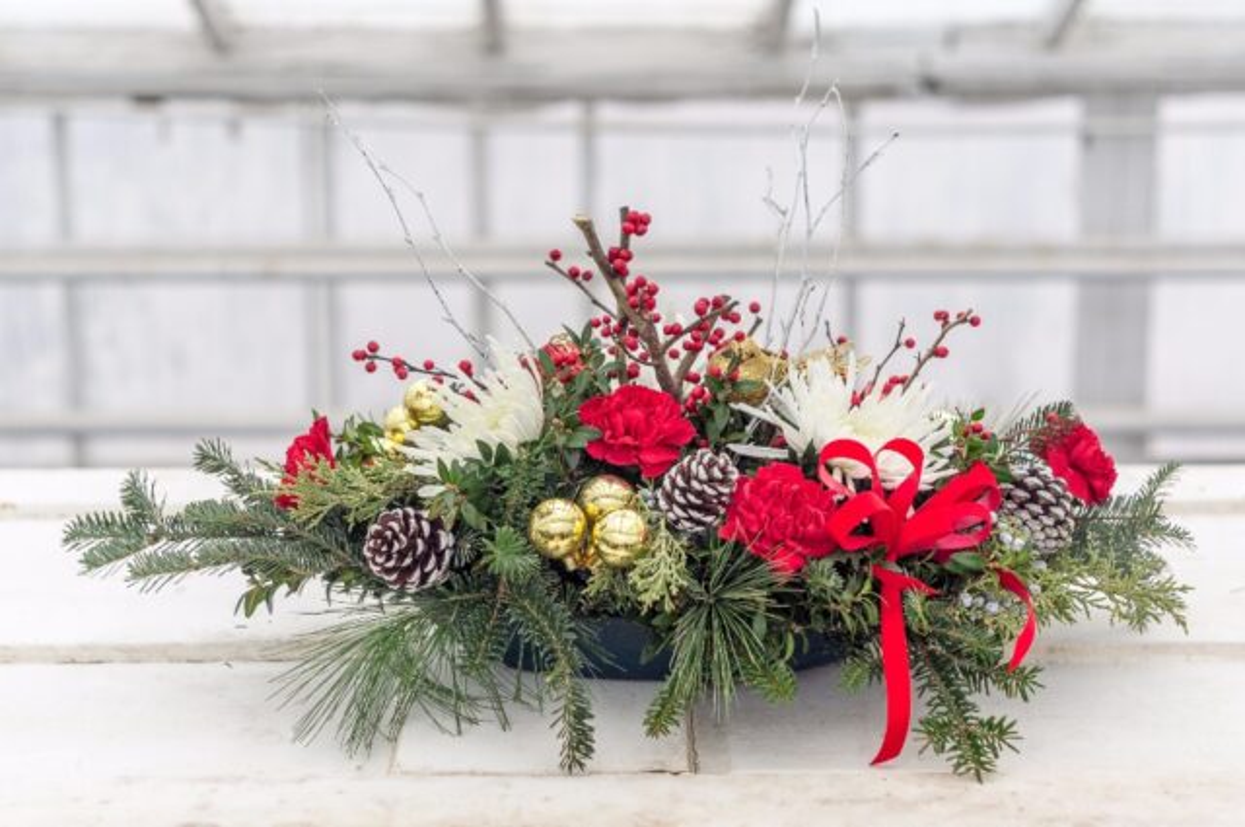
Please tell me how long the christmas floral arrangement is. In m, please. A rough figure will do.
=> 0.7 m.
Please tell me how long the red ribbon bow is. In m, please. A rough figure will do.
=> 0.2 m.
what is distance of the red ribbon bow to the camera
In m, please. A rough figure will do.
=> 1.3 m.
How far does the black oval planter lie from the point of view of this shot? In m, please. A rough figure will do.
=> 1.4 m.
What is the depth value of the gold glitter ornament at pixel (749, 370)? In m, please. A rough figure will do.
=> 1.4 m.
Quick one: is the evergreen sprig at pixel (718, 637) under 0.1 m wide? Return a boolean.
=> True
